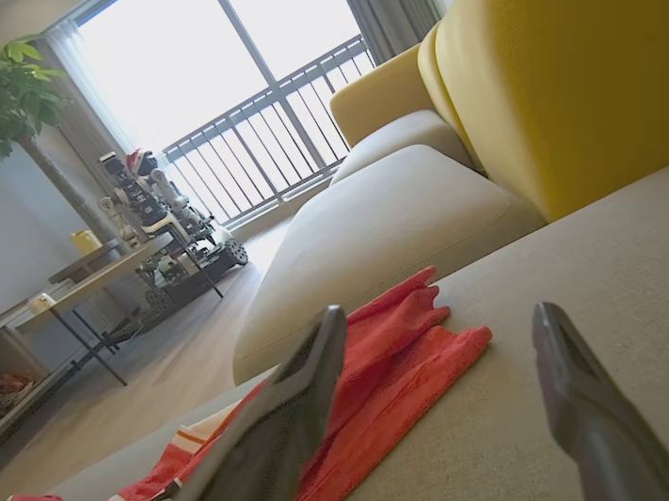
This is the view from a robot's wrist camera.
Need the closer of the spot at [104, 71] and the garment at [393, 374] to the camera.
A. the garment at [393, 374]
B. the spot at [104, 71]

A

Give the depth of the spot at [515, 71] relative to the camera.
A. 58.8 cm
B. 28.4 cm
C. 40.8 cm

A

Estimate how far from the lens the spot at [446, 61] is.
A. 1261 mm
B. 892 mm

A

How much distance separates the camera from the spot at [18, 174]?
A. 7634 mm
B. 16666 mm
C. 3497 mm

C

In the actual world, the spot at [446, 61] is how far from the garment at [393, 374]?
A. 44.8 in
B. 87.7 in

A

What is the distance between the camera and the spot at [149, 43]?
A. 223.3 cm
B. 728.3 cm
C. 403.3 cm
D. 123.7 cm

C

